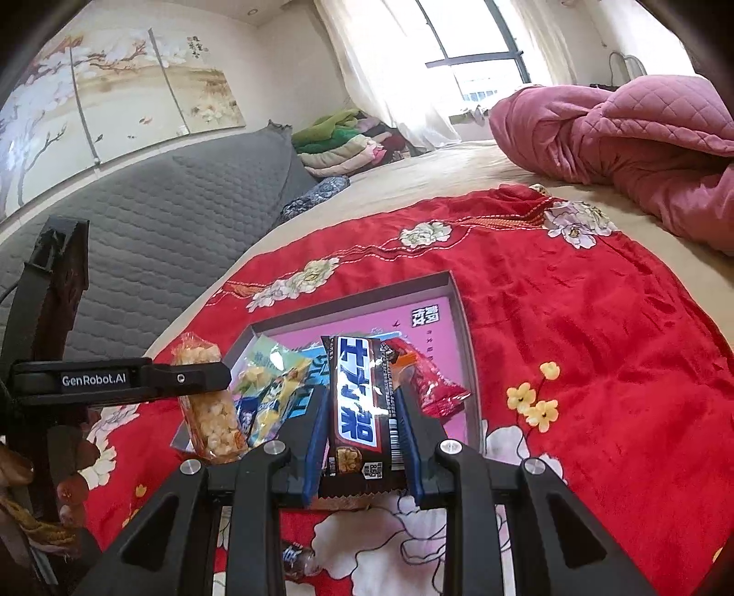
pixel (x=347, y=430) observed depth: 0.104 m.
pixel (x=280, y=216) observed depth: 1.294 m.
pixel (x=277, y=324) observed depth: 0.394 m.
